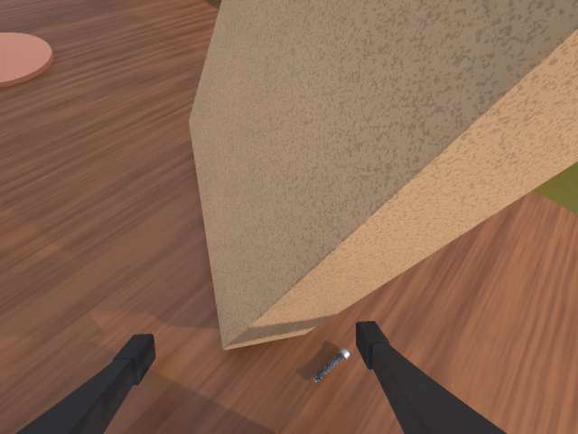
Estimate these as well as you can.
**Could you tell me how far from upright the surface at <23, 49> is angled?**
90 deg

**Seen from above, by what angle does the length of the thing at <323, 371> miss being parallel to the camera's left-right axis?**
38 deg

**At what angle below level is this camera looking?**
55 deg

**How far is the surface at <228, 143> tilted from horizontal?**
69 deg

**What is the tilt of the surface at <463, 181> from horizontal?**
90 deg

